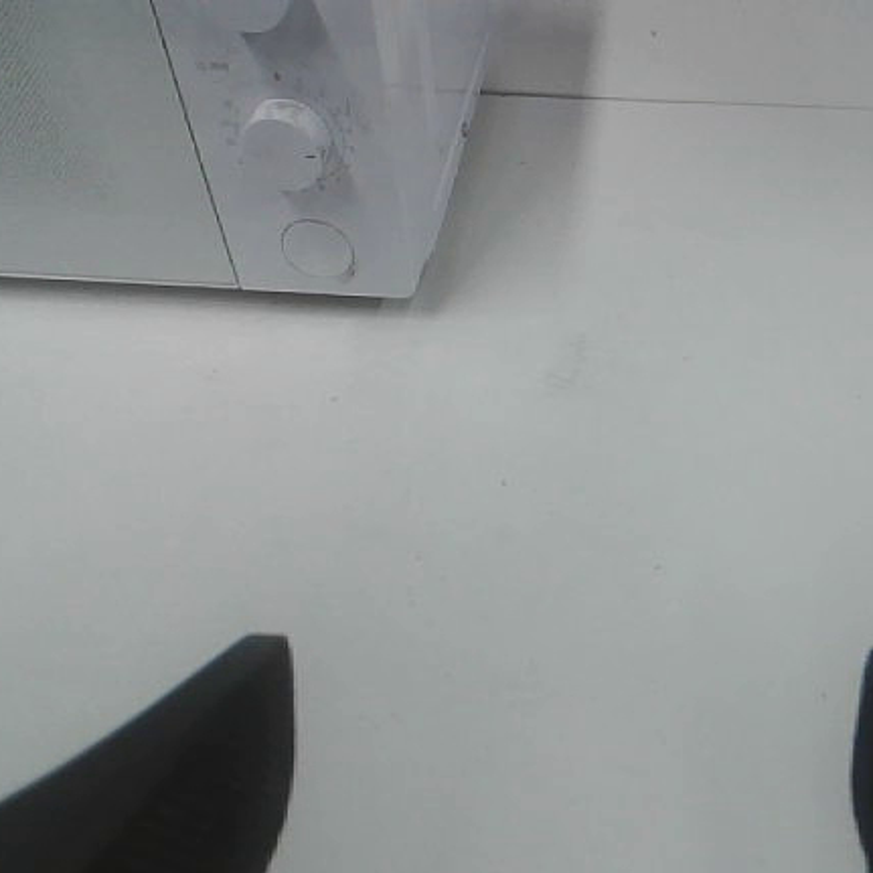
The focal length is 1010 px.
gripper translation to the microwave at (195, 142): 17.0 centimeters to the left, 3.6 centimeters up, 38.7 centimeters forward.
